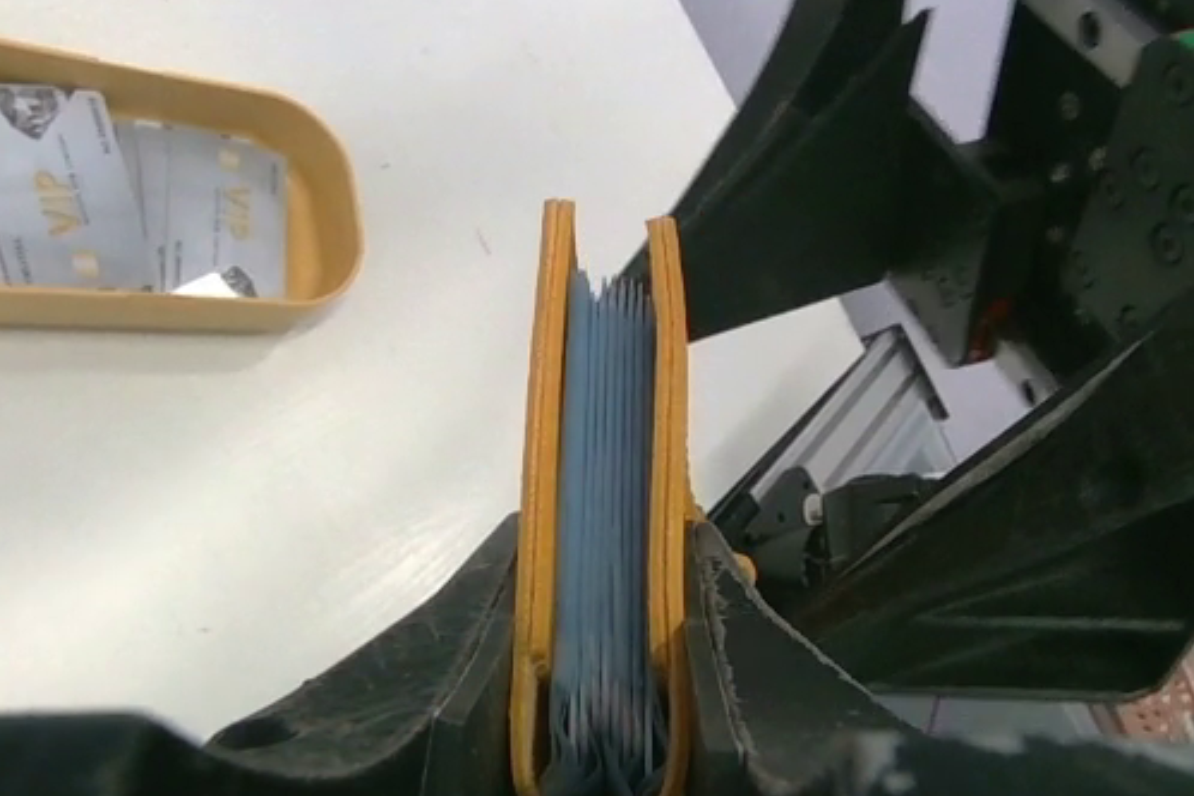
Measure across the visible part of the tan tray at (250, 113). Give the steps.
Actual span ≈ 11.0 cm
Edge pixels: (98, 326), (107, 62)
Span in pixels = √((107 − 98)² + (326 − 62)²) = 264 px
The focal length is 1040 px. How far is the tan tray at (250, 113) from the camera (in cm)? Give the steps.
Depth = focal length × actual span ÷ span in pixels = 1040 × 11.0 ÷ 264 = 43.3 cm
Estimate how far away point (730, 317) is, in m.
0.25
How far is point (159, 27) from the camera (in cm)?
47.8
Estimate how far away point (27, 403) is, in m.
0.40
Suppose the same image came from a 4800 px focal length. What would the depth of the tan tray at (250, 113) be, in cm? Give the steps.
Depth = focal length × actual span ÷ span in pixels = 4800 × 11.0 ÷ 264 = 200.0 cm
